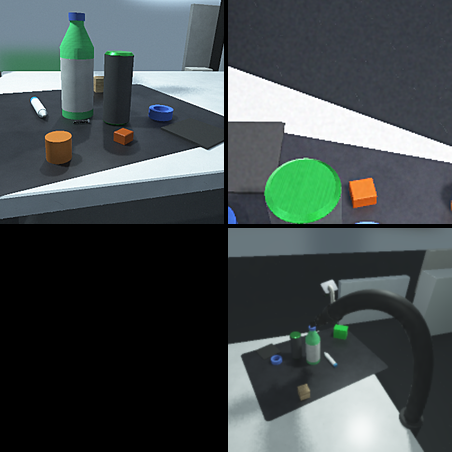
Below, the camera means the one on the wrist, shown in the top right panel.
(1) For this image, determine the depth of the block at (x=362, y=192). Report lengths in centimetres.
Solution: ~45.2 cm.
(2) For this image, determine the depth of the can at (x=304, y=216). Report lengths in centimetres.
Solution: ~30.5 cm.
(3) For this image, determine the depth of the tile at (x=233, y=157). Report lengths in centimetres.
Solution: ~49.9 cm.
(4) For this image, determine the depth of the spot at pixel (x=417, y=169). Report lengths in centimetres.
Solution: ~49.0 cm.
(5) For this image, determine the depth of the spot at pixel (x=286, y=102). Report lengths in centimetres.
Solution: ~55.8 cm.
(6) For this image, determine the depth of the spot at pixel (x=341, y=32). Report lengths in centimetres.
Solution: ~180.7 cm.
